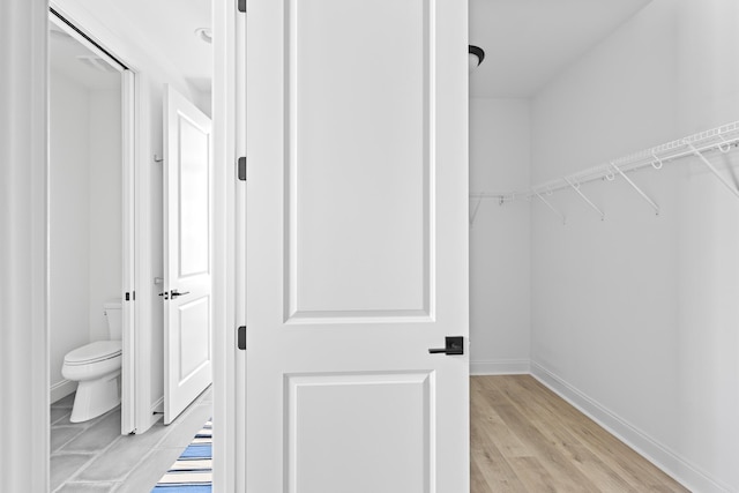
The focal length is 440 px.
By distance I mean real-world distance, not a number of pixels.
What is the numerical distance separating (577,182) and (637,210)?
2.03ft

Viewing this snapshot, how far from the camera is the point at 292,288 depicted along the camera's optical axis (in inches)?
59.0

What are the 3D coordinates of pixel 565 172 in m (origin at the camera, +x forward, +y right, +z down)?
(3.62, 1.59, -0.60)

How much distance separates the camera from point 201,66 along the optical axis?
354 centimetres

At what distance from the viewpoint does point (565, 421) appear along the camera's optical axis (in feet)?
10.2

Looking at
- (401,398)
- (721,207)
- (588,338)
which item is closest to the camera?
(401,398)

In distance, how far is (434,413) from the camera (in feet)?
4.99

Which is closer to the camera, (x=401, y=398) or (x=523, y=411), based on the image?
(x=401, y=398)

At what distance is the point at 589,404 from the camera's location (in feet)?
10.6

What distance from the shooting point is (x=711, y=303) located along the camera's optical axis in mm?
2131

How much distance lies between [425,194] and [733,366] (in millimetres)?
1685

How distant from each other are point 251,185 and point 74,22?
5.73 ft

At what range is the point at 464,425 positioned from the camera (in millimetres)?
1532

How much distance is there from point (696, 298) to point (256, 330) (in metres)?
2.15

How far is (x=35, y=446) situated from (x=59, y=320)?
3868mm

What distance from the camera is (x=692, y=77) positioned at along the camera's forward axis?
227 centimetres

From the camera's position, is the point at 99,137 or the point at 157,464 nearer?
the point at 157,464

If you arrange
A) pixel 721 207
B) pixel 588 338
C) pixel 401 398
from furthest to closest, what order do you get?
pixel 588 338 → pixel 721 207 → pixel 401 398

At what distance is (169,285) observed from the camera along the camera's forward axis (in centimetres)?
300

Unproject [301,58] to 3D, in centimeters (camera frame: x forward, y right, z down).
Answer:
(149, -23, -63)

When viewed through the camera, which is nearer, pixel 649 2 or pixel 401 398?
pixel 401 398

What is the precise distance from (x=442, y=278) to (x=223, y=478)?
99 centimetres

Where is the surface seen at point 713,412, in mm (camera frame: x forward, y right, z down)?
(2123, 1641, 794)
